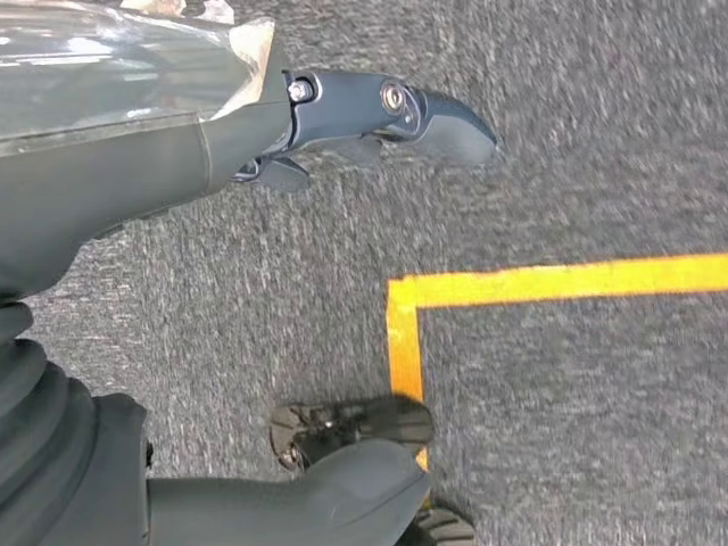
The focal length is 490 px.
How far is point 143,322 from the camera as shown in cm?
56.5

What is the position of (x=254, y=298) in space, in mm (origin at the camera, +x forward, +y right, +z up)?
(540, -120, -28)

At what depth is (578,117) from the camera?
0.469m

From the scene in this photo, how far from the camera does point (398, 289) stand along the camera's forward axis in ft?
1.675

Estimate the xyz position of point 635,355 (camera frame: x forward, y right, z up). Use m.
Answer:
(0.472, 0.266, -0.081)

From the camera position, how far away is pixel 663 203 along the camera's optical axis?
460 mm

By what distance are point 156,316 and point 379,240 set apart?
0.889 ft

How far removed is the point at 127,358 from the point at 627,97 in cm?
60.0

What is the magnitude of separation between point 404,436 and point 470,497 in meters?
0.104

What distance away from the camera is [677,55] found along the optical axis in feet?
1.478

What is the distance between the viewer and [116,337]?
572mm

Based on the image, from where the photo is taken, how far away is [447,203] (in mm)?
497

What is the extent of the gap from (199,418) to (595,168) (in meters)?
0.498

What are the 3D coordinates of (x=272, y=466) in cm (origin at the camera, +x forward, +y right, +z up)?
(54.6, -10.2, -21.7)

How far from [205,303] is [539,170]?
0.382 metres

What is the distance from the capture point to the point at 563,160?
1.557ft

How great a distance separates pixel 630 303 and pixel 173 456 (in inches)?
20.60

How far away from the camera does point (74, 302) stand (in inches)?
22.79
